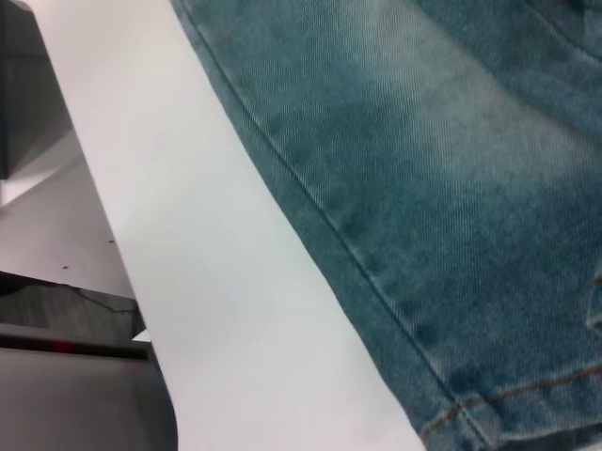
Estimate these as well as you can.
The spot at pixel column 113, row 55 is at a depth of 35.2cm.
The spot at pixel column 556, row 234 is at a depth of 20.8cm.
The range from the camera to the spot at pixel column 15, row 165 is 69.8cm.
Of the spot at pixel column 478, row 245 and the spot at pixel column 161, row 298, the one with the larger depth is the spot at pixel column 161, row 298.
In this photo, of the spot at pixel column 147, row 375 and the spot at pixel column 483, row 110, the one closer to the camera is the spot at pixel column 483, row 110.
